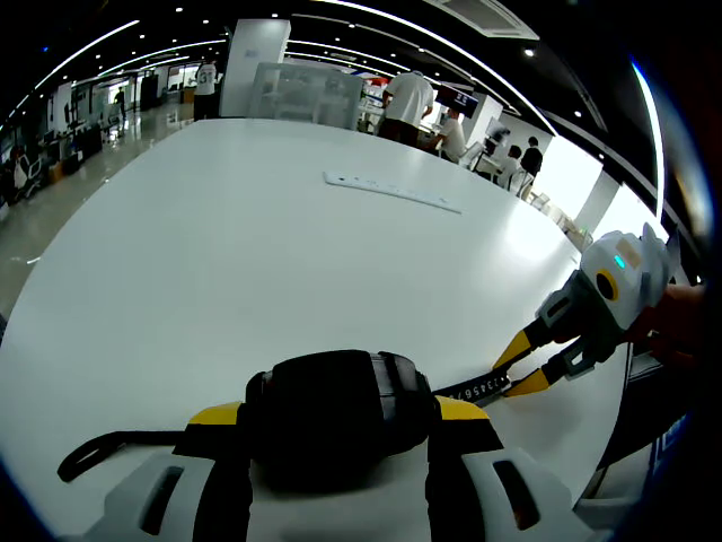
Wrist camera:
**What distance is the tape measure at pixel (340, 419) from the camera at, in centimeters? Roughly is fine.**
7 cm

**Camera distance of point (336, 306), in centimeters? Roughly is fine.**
19 cm

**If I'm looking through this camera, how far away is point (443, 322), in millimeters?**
211 mm

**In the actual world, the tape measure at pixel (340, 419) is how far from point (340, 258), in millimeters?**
179 mm

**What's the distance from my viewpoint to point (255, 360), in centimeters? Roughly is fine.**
15 cm

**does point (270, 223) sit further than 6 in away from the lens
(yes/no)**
Yes

